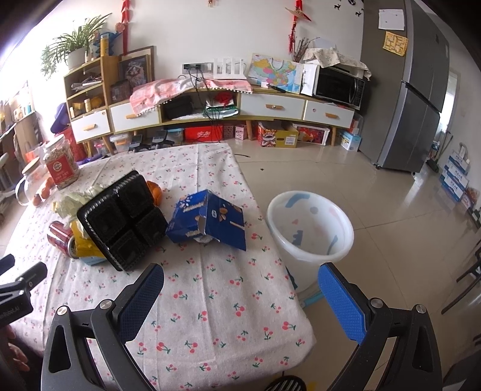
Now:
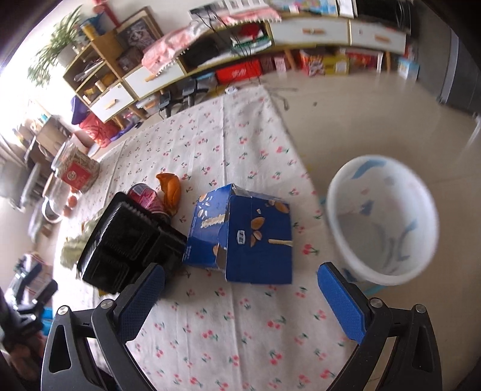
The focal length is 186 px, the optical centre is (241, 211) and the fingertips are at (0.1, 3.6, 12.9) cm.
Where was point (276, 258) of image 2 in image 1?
[235, 233]
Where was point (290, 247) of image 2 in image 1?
[243, 230]
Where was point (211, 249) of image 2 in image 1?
[193, 218]
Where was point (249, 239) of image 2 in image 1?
[218, 217]
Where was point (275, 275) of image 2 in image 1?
[235, 242]
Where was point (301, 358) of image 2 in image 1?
[261, 310]
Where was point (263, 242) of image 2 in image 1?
[226, 221]
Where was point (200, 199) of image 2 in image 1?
[181, 199]
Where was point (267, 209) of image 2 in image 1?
[229, 206]
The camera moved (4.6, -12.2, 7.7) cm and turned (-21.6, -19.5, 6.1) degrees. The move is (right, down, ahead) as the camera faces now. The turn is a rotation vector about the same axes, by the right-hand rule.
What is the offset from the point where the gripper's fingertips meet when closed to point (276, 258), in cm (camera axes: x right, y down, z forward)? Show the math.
Same point in image 1: (235, 233)
Lens distortion: small
Without the rotation = (235, 233) rotated by (21.6, 19.5, -6.1) degrees = (300, 157)
Shift in y = 157 − 258 = -101 px
Pixels from centre = 157 − 211 = -54 px
Depth = (focal length × move down − pixels from centre × move ahead) ÷ shift = (186 × (-12.2) − (-54) × 7.7) ÷ (-101) = (-2269.2 − (-415.8)) ÷ (-101) = -1853.4 ÷ (-101) = 18.4 cm
Right of the camera ≈ 3.5 cm
Down from the camera ≈ 4.8 cm
From the fingertips = (right, down, depth) − fingertips = (3.5, 4.8, 18.4) − (0.1, 3.6, 12.9) = (3.4, 1.2, 5.5) cm
Between the fingers? no
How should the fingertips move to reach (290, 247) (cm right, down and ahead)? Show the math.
Same point in image 1: (243, 230)
Lens distortion: small
Without the rotation = (243, 230) rotated by (21.6, 19.5, -6.1) degrees = (309, 153)
Shift in y = 153 − 247 = -94 px
Pixels from centre = 153 − 211 = -58 px
Depth = (focal length × move down − pixels from centre × move ahead) ÷ shift = (186 × (-12.2) − (-58) × 7.7) ÷ (-94) = (-2269.2 − (-446.6)) ÷ (-94) = -1822.6 ÷ (-94) = 19.4 cm
Right of the camera ≈ 5.3 cm
Down from the camera ≈ 3.8 cm
From the fingertips = (right, down, depth) − fingertips = (5.3, 3.8, 19.4) − (0.1, 3.6, 12.9) = (5.2, 0.2, 6.5) cm
Between the fingers? no
